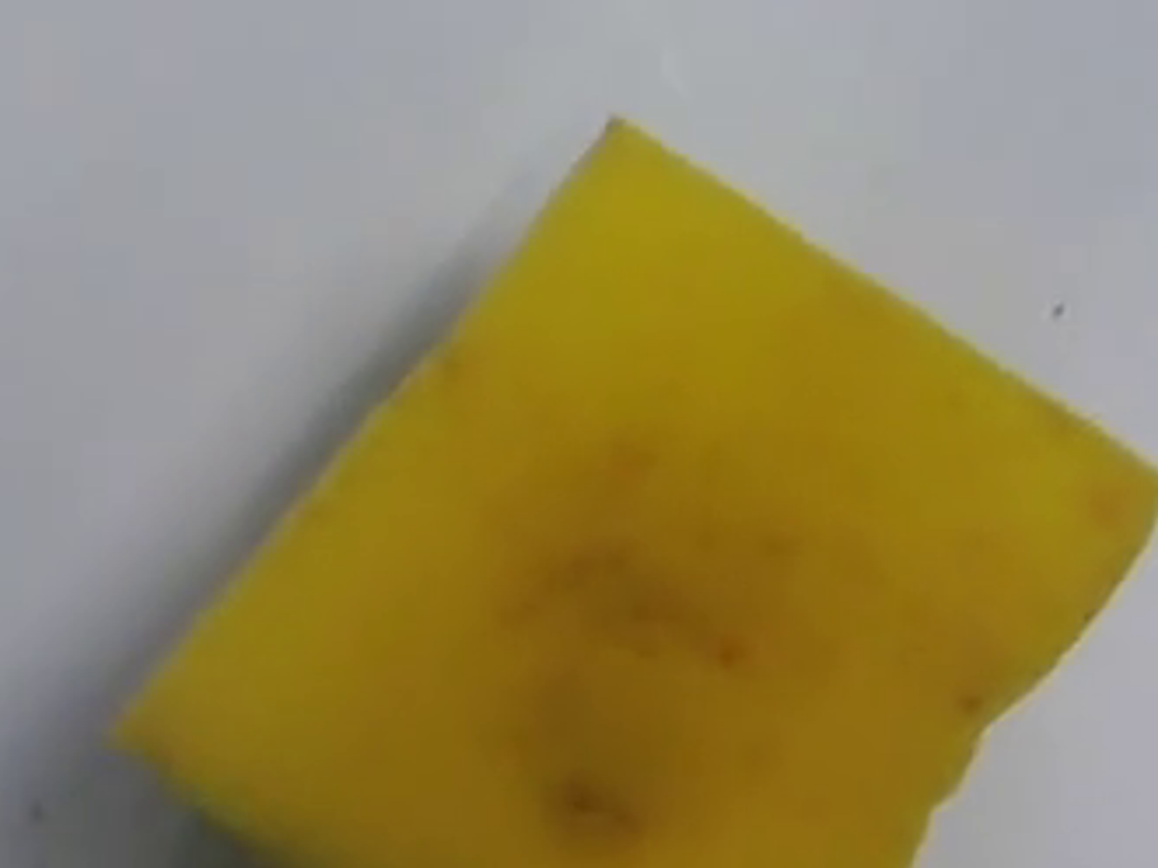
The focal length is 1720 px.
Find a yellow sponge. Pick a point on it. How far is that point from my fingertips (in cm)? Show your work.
Where the fingertips would meet: pixel (660, 799), depth ~ 12.0 cm
Yellow sponge: pixel (606, 684), depth ~ 25.0 cm
Ahead = object depth - fingertip depth = 25.0 - 12.0 = 13.0 cm
Right of the fingertips ~ -0.6 cm
Down from the fingertips ~ 2.0 cm
Distance = sqrt(ahead**2 + right**2 + down**2) = sqrt(13.0**2 + (-0.6)**2 + 2.0**2) = 13.2 cm
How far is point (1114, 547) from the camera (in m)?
0.263
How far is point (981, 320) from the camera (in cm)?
34.2
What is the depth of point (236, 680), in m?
0.246
